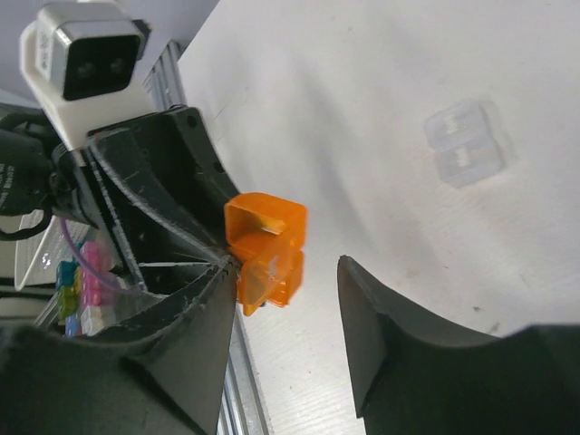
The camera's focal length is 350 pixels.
The surface at (42, 99) sits 7.2 inches from the camera.
Taking depth into account, the surface at (209, 115) and the surface at (528, 255) are 17.9 inches apart.
The estimated depth of the surface at (107, 366) from the camera is 1.9 inches.
